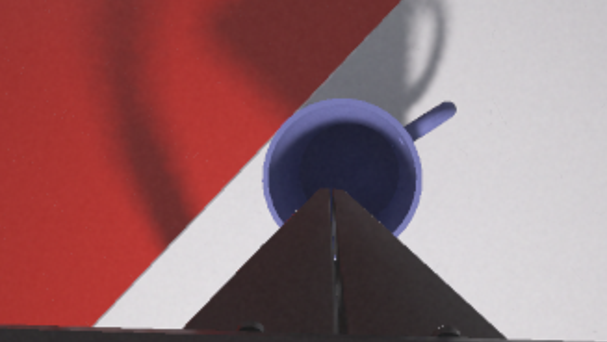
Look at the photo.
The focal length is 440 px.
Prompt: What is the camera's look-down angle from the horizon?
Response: 82°

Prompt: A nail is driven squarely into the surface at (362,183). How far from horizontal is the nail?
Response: 90°

